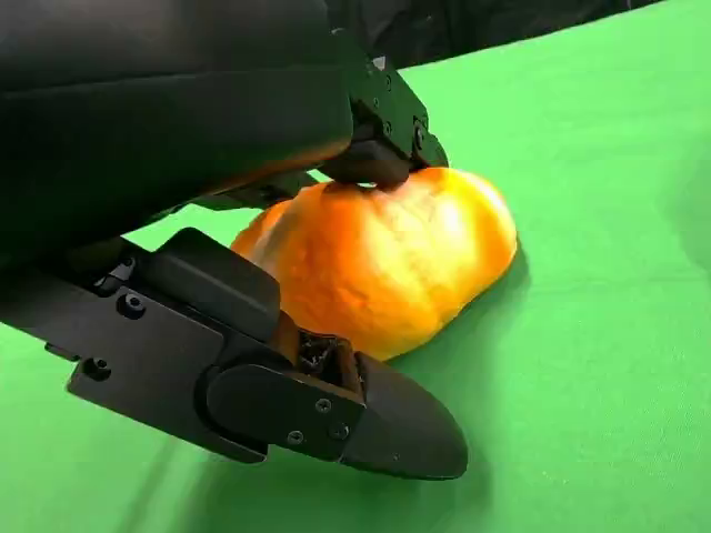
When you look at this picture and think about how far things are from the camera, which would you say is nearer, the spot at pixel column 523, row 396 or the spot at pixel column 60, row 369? The spot at pixel column 523, row 396
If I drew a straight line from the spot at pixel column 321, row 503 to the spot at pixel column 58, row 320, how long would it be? 3.2 inches
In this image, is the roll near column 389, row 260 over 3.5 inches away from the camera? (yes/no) Yes
